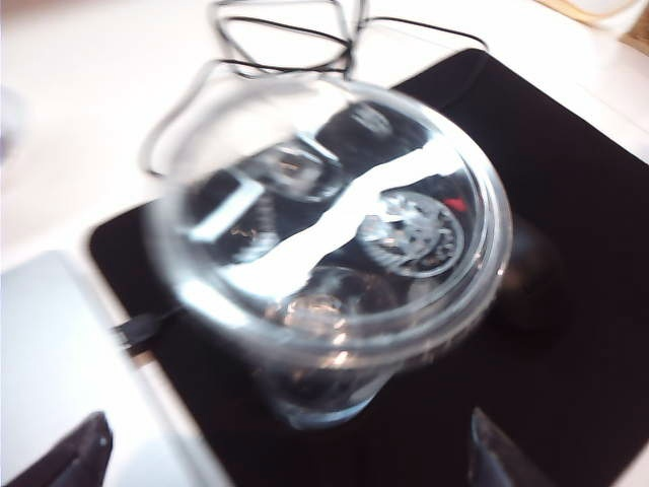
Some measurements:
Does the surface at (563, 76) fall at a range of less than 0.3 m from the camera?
No
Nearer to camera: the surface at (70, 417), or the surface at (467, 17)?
surface at (70, 417)
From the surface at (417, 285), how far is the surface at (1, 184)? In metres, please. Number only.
0.304
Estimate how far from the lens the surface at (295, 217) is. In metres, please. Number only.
0.117
